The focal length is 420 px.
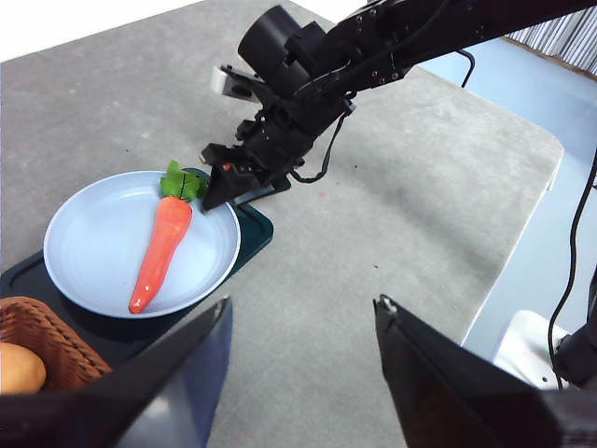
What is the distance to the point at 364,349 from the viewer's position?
0.453 m

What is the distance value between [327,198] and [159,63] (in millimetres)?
393

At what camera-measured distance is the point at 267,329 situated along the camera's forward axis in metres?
0.448

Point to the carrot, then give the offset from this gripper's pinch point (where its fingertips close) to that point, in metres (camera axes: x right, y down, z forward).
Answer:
(161,247), offset (-0.160, -0.001, 0.341)

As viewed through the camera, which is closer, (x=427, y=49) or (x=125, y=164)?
(x=427, y=49)

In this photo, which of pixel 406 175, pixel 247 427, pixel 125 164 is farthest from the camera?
pixel 406 175

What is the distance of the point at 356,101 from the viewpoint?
2.509 ft

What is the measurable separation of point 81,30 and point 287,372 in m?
0.685

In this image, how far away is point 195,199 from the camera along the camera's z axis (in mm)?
533

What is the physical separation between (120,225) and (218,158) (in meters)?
0.141

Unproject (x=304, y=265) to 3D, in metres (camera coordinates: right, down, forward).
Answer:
(-0.001, 0.050, 0.512)

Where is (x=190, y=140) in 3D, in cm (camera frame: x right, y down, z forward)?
(-16.7, -12.3, 61.9)

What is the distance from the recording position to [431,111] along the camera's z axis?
787mm

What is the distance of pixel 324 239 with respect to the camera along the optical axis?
54.5 centimetres

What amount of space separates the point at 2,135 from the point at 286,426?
1.683 feet

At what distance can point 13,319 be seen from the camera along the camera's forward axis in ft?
1.170

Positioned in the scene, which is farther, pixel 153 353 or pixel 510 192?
pixel 510 192

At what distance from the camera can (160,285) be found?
1.487 feet
